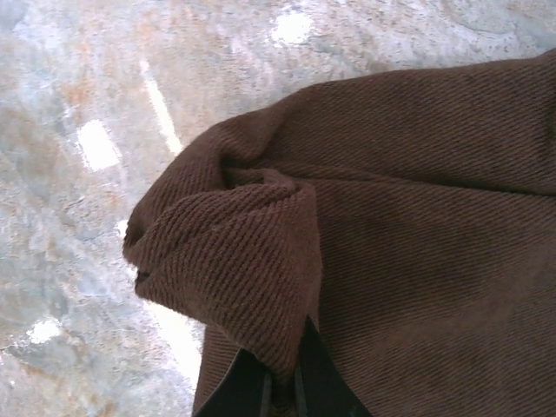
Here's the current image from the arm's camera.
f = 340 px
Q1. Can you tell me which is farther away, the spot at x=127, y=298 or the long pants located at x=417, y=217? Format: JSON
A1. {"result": "spot at x=127, y=298"}

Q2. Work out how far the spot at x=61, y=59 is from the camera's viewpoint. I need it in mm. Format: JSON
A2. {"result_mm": 116}

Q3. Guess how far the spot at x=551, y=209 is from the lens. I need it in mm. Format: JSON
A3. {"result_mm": 108}

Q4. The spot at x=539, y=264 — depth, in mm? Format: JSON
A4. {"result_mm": 113}

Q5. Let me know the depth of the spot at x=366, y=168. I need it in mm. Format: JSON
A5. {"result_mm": 113}

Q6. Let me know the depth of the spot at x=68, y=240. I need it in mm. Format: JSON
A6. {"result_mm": 128}

